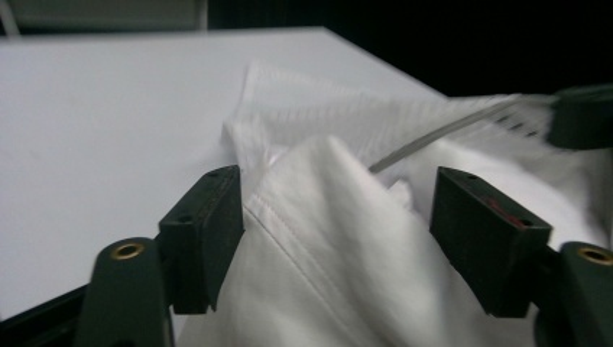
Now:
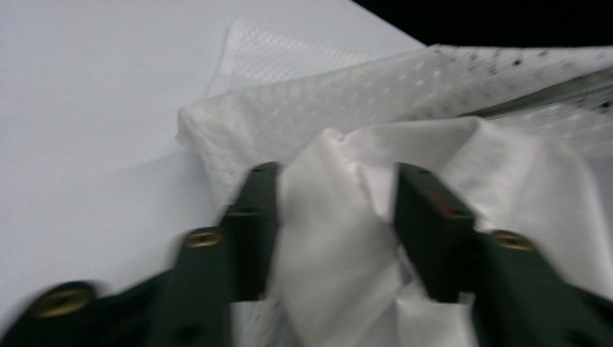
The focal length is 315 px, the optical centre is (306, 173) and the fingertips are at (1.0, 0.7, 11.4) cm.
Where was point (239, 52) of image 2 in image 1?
[257, 85]
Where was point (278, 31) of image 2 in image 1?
[289, 70]
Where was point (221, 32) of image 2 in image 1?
[242, 71]
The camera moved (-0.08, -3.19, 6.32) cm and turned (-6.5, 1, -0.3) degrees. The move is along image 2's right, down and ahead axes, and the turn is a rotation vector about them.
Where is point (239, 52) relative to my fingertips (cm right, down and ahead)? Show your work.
Match in image 1: (257, 85)
Lens distortion: small, but the parallax is too slight for a reliable depth
Depth ≈ 27.0 cm
Right of the camera = (x − centre x) × depth ÷ focal length = (239 − 306) × 27.0 ÷ 315 = -5.7 cm
Down from the camera = (y − centre y) × depth ÷ focal length = (52 − 173) × 27.0 ÷ 315 = -10.4 cm
From the fingertips = (right, down, depth) − fingertips = (-5.7, -10.4, 27.0) − (1.0, 0.7, 11.4) = (-6.7, -11.1, 15.6) cm
Would the fingertips close on that exact spot? no
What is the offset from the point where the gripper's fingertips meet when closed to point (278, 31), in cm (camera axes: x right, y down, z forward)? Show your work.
Match in image 1: (289, 70)
Lens distortion: small
With the camera's turn undone = (289, 70) rotated by (6.5, -1, 0.3) degrees = (283, 28)
Parallax in x = 283 − 278 = 5 px, too small to triangulate
Depth ≈ 31.9 cm
Right of the camera ≈ -2.9 cm
Down from the camera ≈ -14.6 cm
From the fingertips = (right, down, depth) − fingertips = (-2.9, -14.6, 31.9) − (1.0, 0.7, 11.4) = (-3.9, -15.3, 20.5) cm
Would the fingertips close on that exact spot? no
